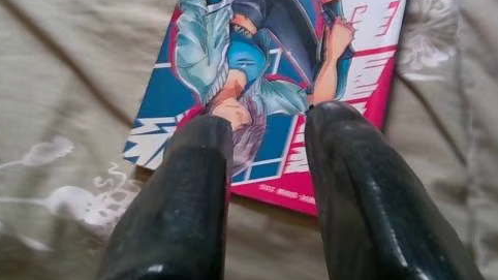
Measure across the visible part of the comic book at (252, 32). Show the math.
Physical size ~ 14.8 cm
Endpoints: (175, 10), (392, 74)
Apparent size = sqrt((392 - 175)**2 + (74 - 10)**2) = 226 px
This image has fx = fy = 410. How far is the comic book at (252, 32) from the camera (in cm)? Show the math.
Distance from the camera = focal length * physical size / apparent size = 410 * 14.8 / 226 = 26.8 cm
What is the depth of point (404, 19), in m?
0.269
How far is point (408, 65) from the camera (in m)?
0.261
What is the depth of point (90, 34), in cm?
29.8
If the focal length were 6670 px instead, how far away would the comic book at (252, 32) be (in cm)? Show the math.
Distance from the camera = focal length * physical size / apparent size = 6670 * 14.8 / 226 = 436.8 cm
